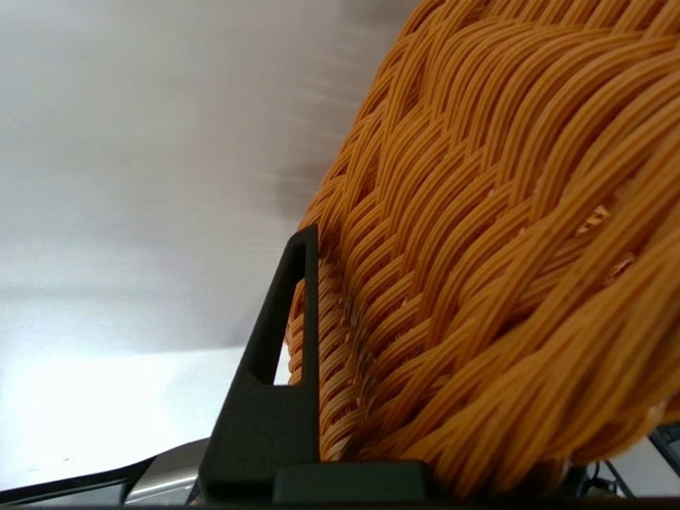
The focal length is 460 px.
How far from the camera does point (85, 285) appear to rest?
0.157 m

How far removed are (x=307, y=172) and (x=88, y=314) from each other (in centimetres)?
9.8

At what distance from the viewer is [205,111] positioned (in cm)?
12.6

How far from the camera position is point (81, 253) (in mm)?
146

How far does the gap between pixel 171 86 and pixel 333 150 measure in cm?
5.4

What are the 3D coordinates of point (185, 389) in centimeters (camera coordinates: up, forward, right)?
(-6.9, 23.2, -8.0)

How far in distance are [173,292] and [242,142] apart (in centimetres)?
7.1

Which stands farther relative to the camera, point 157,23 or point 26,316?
point 26,316

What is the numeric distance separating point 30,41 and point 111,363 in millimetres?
137

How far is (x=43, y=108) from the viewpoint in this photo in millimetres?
110

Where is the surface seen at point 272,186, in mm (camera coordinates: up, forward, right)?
(23, 154, -23)

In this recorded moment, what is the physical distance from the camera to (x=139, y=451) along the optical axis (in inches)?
10.50

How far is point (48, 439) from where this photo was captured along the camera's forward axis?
222 millimetres

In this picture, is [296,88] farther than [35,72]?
Yes

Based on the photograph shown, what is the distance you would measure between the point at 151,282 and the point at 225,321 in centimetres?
4.4

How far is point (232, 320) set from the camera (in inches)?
7.95

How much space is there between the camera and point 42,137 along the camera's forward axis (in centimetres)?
11.5

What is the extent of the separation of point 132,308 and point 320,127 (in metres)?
0.100

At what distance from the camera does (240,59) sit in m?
0.119

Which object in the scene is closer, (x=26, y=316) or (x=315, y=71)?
(x=315, y=71)

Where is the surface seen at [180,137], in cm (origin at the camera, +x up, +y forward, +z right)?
(3.3, 12.9, -4.5)

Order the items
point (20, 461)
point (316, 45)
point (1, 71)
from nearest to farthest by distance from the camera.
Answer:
point (1, 71), point (316, 45), point (20, 461)

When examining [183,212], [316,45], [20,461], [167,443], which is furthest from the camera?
[167,443]
